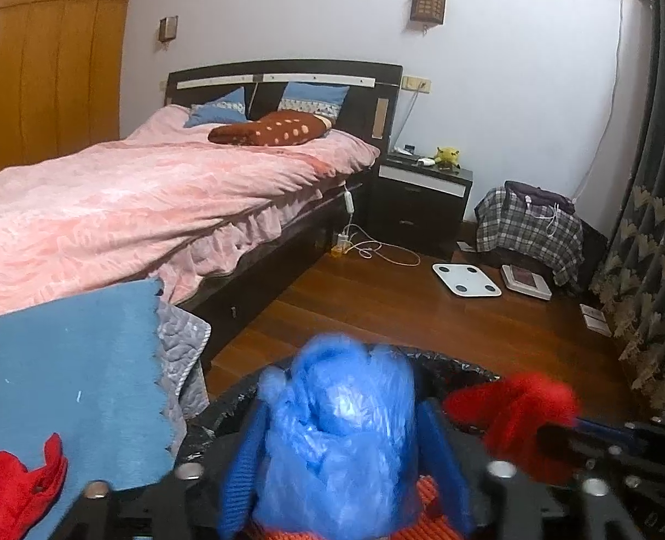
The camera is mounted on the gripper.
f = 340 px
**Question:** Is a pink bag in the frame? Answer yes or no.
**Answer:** no

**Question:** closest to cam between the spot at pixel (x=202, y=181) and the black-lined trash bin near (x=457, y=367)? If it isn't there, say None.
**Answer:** black-lined trash bin near (x=457, y=367)

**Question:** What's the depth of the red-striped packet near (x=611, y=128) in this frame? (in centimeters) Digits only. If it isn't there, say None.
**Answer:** None

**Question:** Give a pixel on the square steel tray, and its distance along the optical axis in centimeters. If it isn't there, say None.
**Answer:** None

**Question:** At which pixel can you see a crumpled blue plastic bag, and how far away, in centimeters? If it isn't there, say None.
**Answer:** (x=339, y=438), 10.3 cm

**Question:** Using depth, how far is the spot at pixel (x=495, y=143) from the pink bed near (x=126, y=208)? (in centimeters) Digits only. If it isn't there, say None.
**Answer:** 186.0

